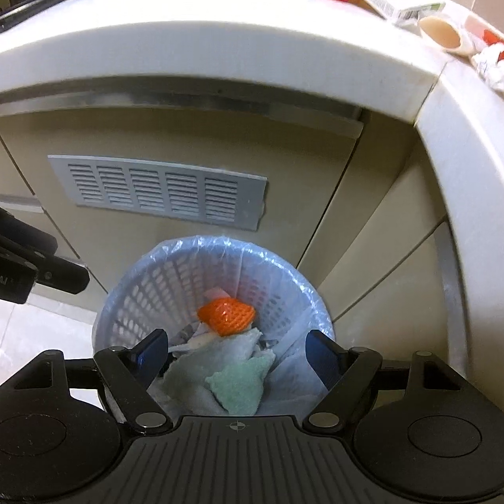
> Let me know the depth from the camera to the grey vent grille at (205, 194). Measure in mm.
274 mm.
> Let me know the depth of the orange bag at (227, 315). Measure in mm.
398 mm.
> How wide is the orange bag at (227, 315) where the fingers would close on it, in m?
0.061 m.
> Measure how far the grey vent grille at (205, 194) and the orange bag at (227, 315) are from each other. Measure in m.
0.185 m.
